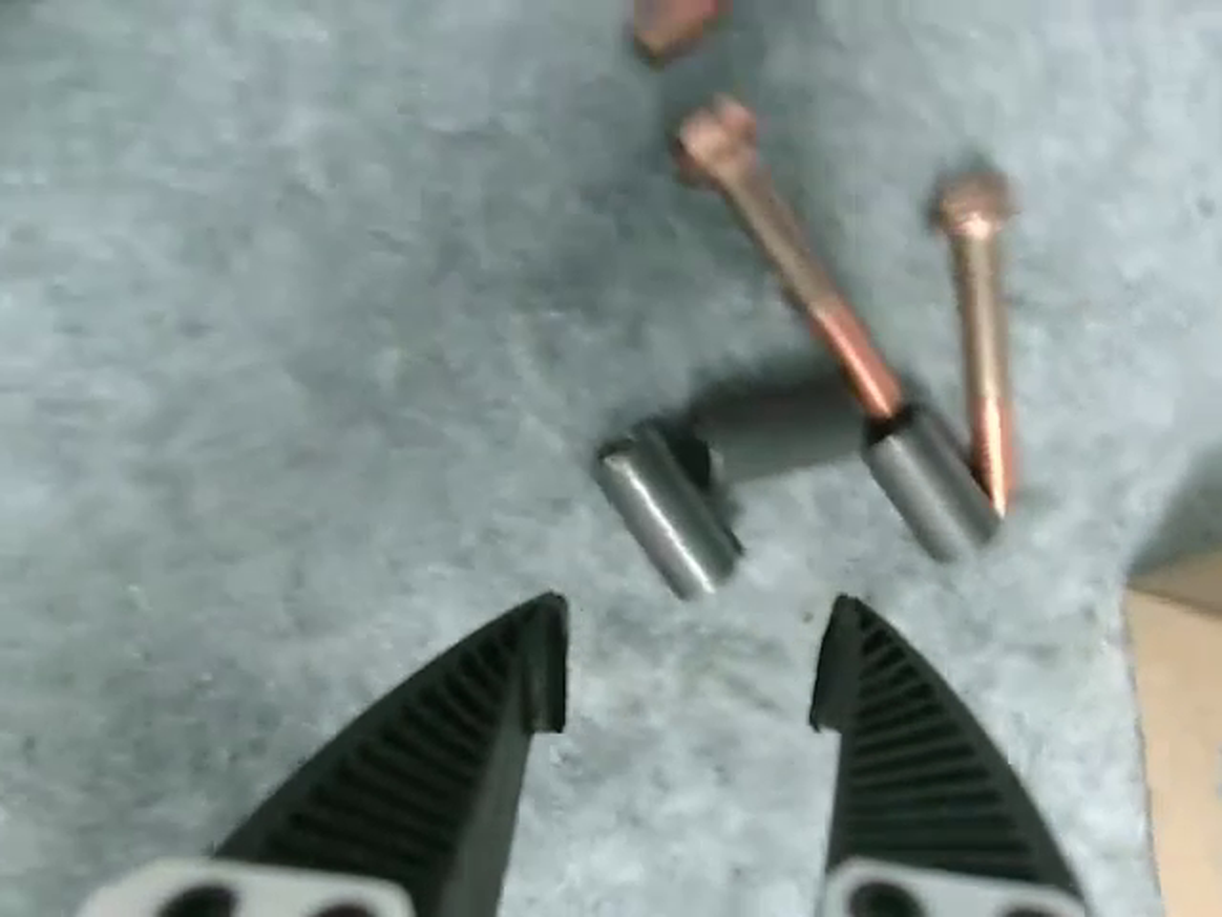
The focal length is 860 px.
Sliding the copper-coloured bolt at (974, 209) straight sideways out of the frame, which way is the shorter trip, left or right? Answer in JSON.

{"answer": "right"}

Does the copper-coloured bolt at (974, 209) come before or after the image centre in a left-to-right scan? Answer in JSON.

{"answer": "after"}

